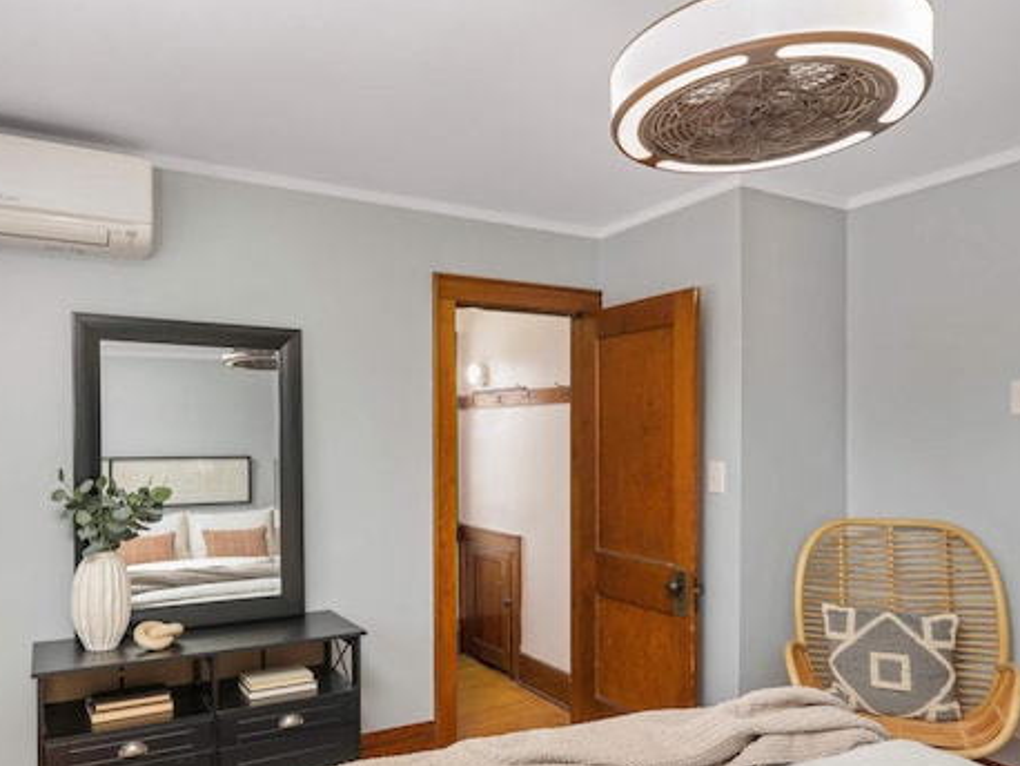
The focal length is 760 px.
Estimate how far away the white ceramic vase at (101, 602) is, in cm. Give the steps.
Opposite edges: (101, 551), (100, 652)
True size ≈ 32.2 cm
Apparent size = √((101 - 100)² + (652 - 551)²) = 101 px
Depth = focal length · true size / apparent size = 760 · 32.2 / 101 = 242.3 cm
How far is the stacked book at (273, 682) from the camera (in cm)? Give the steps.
Opposite edges: (239, 689), (316, 678)
True size ≈ 26.7 cm
Apparent size = √((316 - 239)² + (689 - 678)²) = 78 px
Depth = focal length · true size / apparent size = 760 · 26.7 / 78 = 260.2 cm
